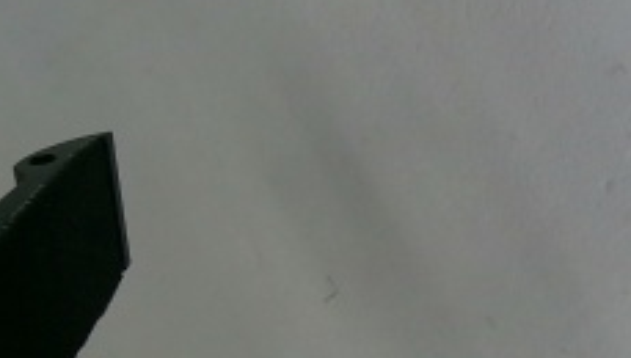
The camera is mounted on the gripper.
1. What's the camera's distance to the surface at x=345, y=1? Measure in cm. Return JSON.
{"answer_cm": 18.2}
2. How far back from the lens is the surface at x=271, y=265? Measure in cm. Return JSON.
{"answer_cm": 19.9}
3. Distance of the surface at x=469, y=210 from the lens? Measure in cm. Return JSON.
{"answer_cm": 19.6}
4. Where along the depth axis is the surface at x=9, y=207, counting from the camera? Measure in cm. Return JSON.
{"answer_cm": 7.4}
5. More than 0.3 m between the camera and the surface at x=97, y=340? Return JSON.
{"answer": false}
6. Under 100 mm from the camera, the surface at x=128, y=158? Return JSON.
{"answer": false}
